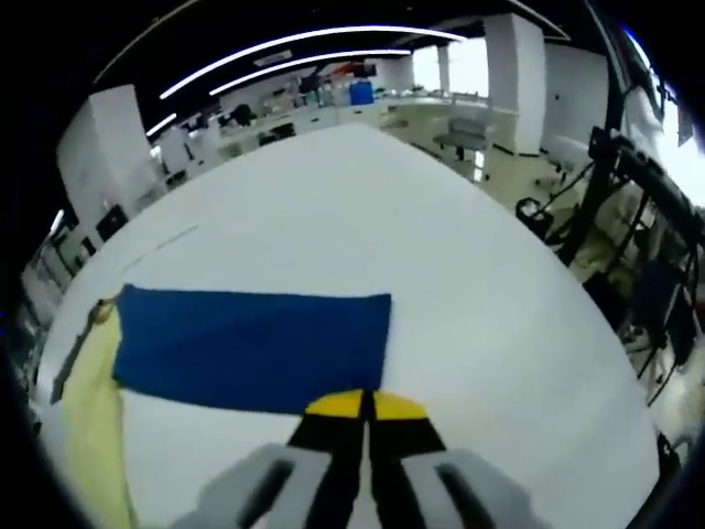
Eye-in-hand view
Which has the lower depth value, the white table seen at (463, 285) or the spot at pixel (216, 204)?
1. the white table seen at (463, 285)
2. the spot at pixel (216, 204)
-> 1
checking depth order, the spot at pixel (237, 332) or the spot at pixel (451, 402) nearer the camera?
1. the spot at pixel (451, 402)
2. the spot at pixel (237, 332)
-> 1
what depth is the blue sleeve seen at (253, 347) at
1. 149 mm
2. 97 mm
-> 1
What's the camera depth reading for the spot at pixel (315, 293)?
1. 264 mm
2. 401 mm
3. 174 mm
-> 3
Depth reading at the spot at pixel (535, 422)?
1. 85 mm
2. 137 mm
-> 1
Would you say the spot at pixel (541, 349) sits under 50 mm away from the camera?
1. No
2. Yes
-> 1
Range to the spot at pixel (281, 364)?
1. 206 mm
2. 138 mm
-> 2
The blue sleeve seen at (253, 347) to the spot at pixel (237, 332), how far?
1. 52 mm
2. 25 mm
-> 2
